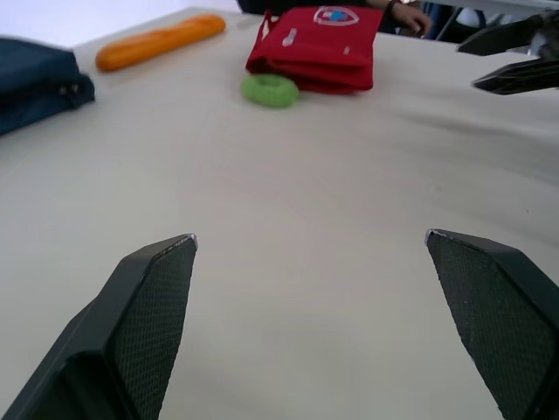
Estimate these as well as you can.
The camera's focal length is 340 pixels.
(1) How far away does the pouch at (319, 35) sit from the point where this was shot? Report lengths in mm.
Solution: Approximately 435 millimetres.
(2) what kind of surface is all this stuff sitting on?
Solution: a plain whitish tabletop
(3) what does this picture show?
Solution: a view past a gripper's two dark fingers of a light table with a red bag, a green ring, a long orange object and some dark blue fabric on it.
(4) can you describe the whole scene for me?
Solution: a pale tabletop stretches out between two dark gripper fingers with textured pads. toward the far side there's a red fabric bag with a green ring in front of it, a long orange object that looks like a baguette or carrot, and a folded dark blue fabric item on the left. part of a person's arm shows at the top, and another dark gripper-like thing pokes in from the right.
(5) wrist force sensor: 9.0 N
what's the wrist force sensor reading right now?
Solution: the wrist force sensor reads 9.0 N.
